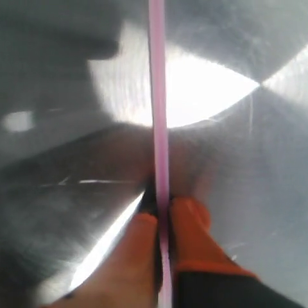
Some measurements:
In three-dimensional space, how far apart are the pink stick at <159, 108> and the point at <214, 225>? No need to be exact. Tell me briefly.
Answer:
~46 mm
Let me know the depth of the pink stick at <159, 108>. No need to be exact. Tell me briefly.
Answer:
Approximately 96 mm.
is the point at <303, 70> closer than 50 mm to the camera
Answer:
No
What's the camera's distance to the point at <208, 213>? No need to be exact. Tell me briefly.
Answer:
Roughly 110 mm.
